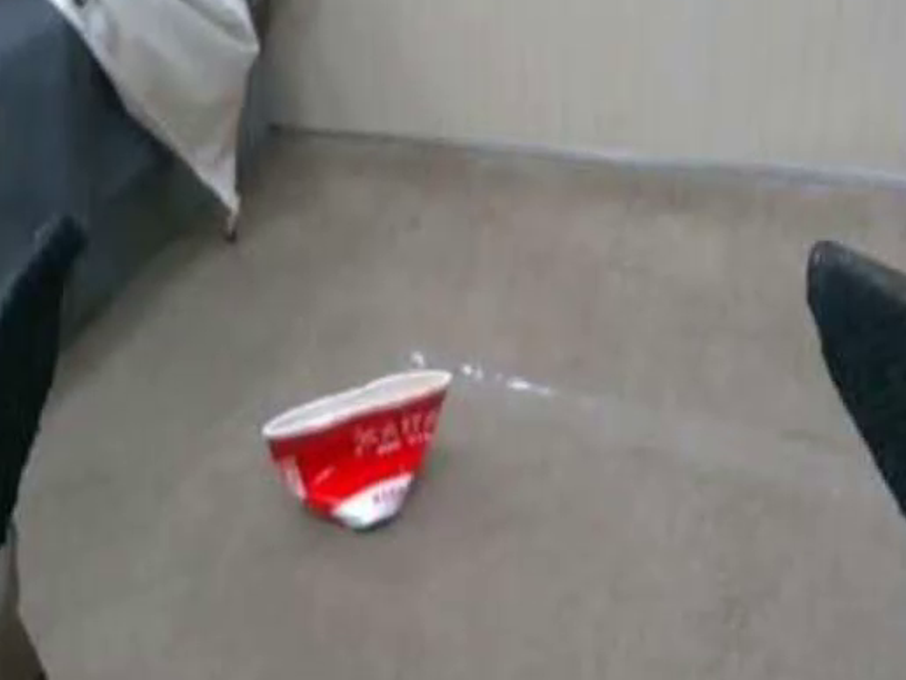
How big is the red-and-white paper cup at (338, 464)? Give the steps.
True size: about 12.8 cm
Edge pixels: (285, 482), (434, 434)
Size in pixels = sqrt((434 - 285)^2 + (482 - 434)^2) = 157 px
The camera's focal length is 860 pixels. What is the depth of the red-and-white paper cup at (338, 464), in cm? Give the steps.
Distance = focal length * true size / size in pixels = 860 * 12.8 / 157 = 70.1 cm
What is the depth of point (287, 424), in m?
0.687
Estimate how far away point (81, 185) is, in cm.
90.6
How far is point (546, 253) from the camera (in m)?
1.006
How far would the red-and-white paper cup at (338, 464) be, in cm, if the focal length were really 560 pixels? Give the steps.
Distance = focal length * true size / size in pixels = 560 * 12.8 / 157 = 45.7 cm
